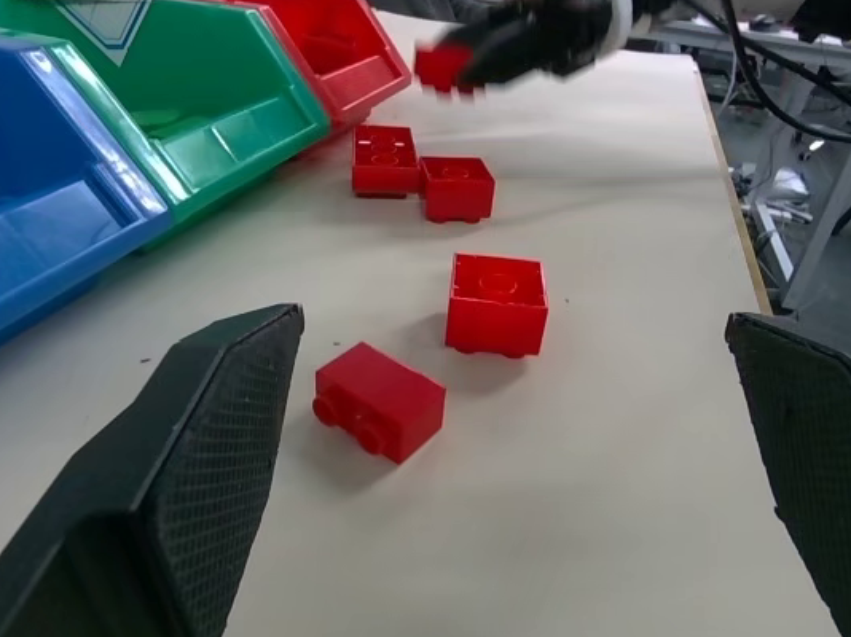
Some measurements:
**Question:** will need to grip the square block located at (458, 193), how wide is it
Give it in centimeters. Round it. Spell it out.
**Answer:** Three centimetres.

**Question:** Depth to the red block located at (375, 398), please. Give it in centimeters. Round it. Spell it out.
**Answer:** Seventeen centimetres.

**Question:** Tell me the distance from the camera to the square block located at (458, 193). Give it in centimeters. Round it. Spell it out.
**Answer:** Twenty-nine centimetres.

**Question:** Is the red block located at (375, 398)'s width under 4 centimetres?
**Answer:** Yes.

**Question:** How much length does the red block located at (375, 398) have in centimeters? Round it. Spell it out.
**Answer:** Four centimetres.

